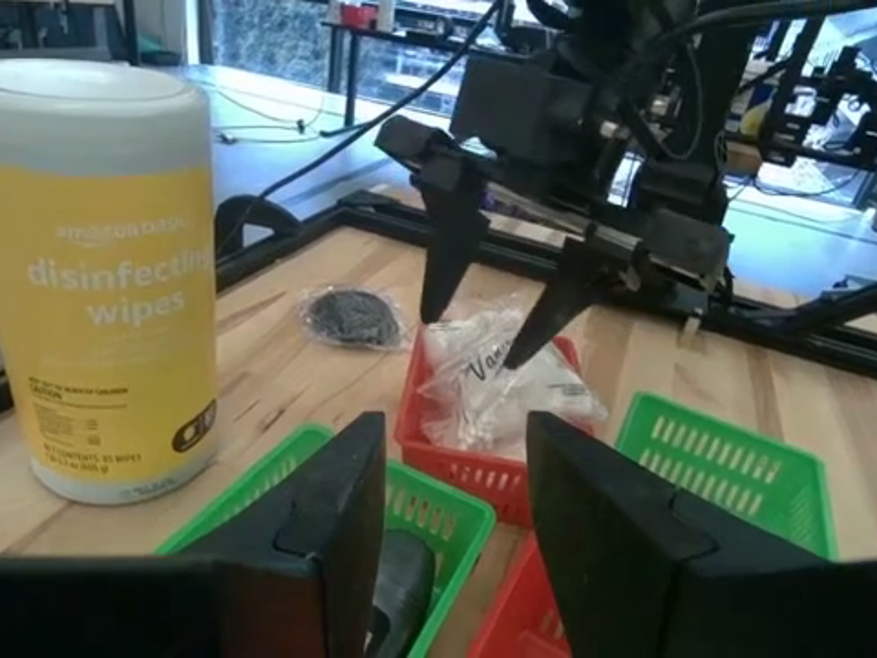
How far are the tips of the gripper jaws from the red basket at (490, 476), in centimeters?
22.9

what correction lines the end effector up with the green basket at (750, 474)? horizontal and vertical
(Unit: centimeters) Positive means right and up.
+20.2, -15.3

Along the direction of approach, how far does the green basket at (750, 474) lie ahead of the tips, in centimeters?
22.2

